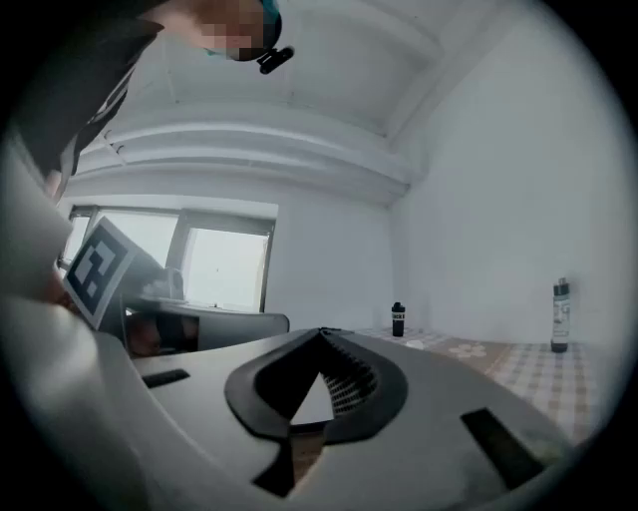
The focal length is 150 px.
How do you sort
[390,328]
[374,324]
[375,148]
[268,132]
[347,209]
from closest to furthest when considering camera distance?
[268,132] → [375,148] → [390,328] → [374,324] → [347,209]

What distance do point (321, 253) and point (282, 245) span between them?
0.30 metres

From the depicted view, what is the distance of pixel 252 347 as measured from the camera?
0.07 m

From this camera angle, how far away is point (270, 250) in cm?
117.3

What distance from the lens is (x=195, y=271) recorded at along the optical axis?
3.311 ft

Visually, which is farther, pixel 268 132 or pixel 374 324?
pixel 374 324

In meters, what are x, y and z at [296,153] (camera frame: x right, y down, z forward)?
(-0.164, -0.689, 0.930)

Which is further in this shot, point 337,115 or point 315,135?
point 337,115

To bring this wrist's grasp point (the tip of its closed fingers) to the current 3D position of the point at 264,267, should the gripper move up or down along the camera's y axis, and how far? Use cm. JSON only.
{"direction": "down", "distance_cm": 7.3}

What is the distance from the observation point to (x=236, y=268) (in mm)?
1110

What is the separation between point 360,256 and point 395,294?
46.9cm

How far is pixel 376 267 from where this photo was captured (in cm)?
125.9

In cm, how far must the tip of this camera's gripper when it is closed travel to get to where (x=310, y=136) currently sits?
105.7

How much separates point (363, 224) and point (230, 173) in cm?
121.4

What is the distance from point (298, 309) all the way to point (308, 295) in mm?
121

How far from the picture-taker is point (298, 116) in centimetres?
103.0

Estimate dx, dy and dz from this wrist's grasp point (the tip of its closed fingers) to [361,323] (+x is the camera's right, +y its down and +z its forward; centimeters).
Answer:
(33.5, 51.9, 100.0)

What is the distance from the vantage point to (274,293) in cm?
99.0

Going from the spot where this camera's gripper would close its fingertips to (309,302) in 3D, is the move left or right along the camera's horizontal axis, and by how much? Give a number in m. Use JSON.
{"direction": "left", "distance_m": 0.069}

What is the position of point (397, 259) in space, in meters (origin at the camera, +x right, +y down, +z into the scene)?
(0.691, 0.071, 1.258)

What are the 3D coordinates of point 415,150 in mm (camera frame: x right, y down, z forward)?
(875, -939, 1089)

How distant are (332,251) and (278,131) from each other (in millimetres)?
919

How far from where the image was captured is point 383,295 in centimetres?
121.6

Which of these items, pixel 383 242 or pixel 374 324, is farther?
pixel 383 242

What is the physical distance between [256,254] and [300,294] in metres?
0.51

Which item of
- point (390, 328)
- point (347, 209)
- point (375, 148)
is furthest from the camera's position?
point (347, 209)

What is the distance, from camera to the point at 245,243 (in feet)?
3.88
